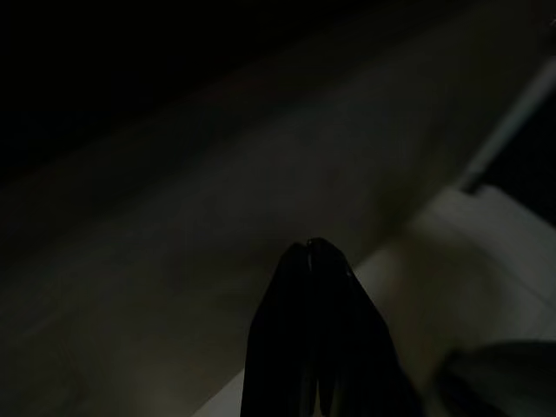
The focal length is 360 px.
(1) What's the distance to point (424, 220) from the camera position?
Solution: About 98.9 cm.
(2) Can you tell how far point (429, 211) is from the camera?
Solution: About 100.8 cm.
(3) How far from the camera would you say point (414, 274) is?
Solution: About 89.4 cm.
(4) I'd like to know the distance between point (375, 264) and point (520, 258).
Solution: About 40.1 cm.
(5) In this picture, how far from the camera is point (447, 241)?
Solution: About 95.3 cm.
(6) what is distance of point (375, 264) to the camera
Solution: About 90.4 cm.
